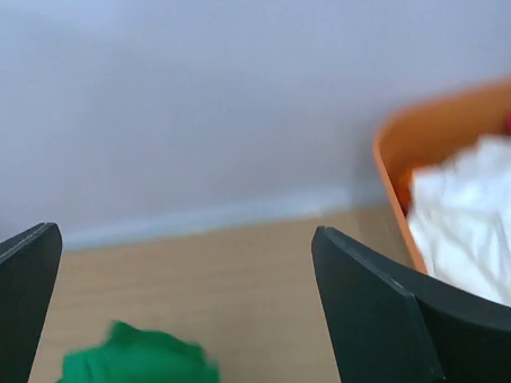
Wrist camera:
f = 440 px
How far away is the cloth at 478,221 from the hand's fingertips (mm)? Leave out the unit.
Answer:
448
